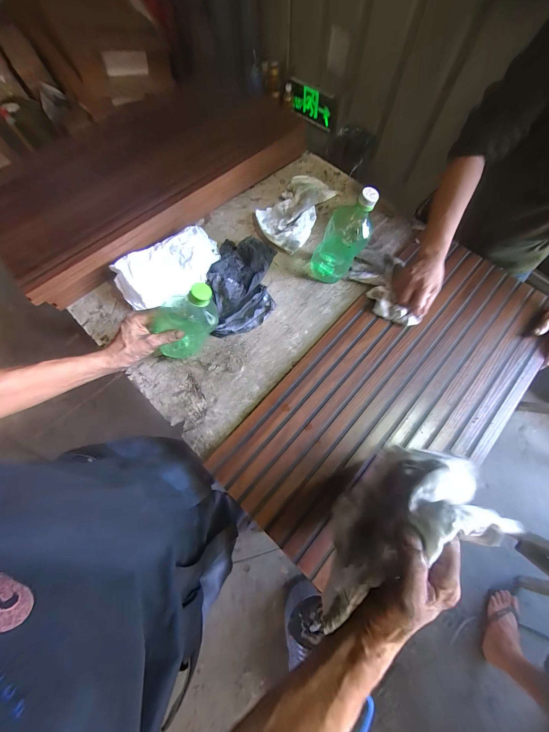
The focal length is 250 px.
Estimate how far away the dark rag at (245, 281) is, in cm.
58.0
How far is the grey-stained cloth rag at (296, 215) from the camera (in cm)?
65.5
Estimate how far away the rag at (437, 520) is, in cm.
33.1
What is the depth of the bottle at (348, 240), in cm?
51.4
